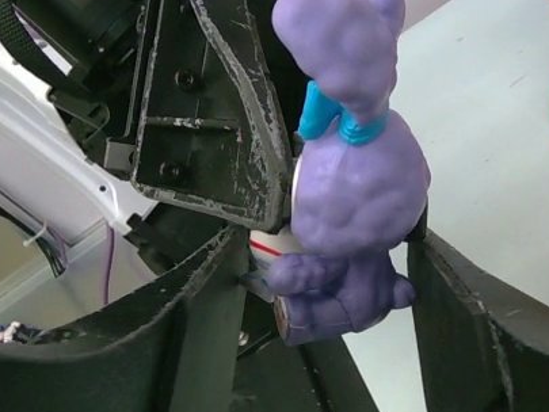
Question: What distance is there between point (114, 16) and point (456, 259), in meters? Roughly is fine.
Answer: 0.19 meters

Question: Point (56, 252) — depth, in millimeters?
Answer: 839 millimeters

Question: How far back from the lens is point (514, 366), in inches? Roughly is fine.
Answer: 2 inches

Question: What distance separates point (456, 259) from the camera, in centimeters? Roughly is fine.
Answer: 11 centimeters

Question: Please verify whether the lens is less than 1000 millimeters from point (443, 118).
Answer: yes

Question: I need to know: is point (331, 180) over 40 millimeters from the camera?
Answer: yes

